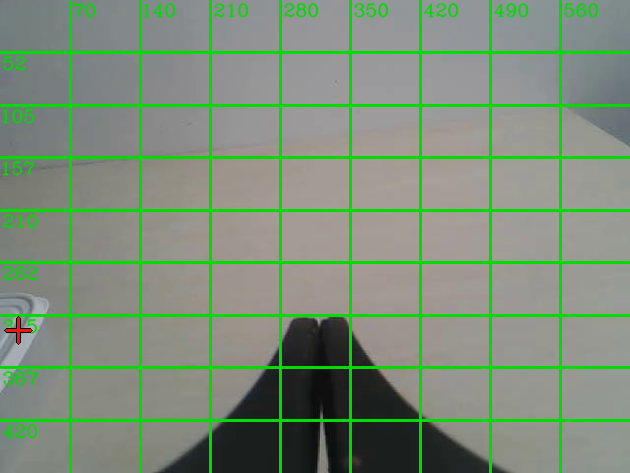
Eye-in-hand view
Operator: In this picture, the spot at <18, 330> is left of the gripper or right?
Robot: Left
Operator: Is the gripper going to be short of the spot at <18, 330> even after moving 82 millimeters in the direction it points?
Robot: Yep
